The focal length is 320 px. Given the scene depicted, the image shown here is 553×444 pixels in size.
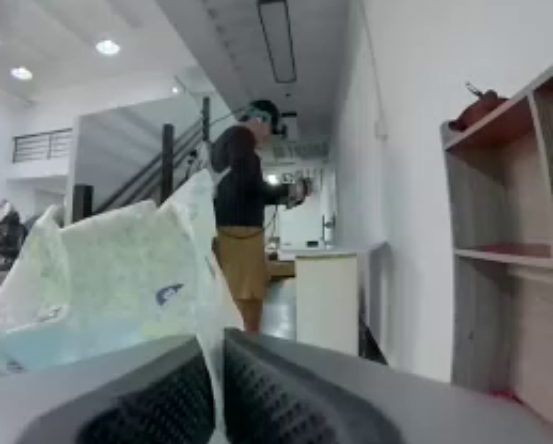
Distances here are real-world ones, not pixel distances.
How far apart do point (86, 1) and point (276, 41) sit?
5.812 feet

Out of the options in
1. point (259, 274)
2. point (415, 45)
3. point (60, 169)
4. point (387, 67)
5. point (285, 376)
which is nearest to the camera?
point (285, 376)

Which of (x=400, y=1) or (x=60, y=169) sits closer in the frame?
(x=400, y=1)

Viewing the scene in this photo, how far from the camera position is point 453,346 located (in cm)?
66.8

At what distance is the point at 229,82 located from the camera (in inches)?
132.53

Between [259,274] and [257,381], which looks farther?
[259,274]

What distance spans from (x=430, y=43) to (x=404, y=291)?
1.119m

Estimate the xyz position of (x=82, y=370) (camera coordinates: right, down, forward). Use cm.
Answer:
(-5.1, 4.3, 7.6)

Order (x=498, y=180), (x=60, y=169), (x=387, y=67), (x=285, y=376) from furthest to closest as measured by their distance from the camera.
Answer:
(x=60, y=169), (x=387, y=67), (x=498, y=180), (x=285, y=376)

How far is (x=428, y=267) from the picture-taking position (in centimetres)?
121.7

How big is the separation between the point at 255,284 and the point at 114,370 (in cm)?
174.6

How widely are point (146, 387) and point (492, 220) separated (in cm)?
76.6

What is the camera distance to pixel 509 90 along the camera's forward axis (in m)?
0.568

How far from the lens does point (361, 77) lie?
2206mm

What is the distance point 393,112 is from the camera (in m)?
1.534

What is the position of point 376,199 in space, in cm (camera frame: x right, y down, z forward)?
(67.8, -14.1, 217.2)

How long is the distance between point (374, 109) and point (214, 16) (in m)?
1.537

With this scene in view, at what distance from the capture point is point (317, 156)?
4432 millimetres

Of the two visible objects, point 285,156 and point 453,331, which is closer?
point 453,331

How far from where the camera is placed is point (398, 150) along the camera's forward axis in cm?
154.2

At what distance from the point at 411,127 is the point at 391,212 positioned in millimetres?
617

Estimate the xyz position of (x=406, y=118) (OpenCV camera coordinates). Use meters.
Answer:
(0.578, -0.434, 1.340)

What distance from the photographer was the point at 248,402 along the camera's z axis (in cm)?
10.1
